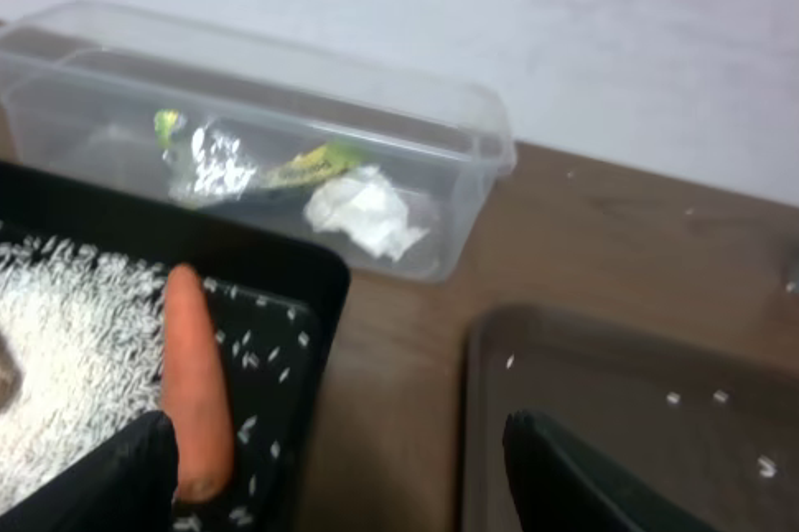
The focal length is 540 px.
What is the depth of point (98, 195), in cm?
30.8
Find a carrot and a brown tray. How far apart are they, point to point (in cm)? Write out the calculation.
Carrot: at (195, 404), depth ≈ 22.1 cm
Brown tray: at (593, 371), depth ≈ 32.0 cm
Difference in the image plane ≈ 21.2 cm
Depth difference = 32.0 − 22.1 = 9.9 cm
Total distance = √(difference in the image plane² + depth difference²) = √(21.2² + 9.9²) = 23.4 cm
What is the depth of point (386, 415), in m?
0.27
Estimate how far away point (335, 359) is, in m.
0.29
